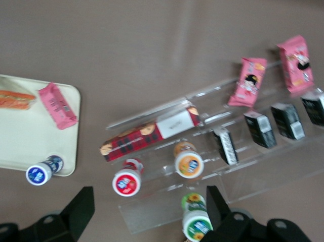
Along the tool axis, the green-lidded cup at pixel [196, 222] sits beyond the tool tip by 16.9 centimeters.
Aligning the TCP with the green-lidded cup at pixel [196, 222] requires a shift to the right.
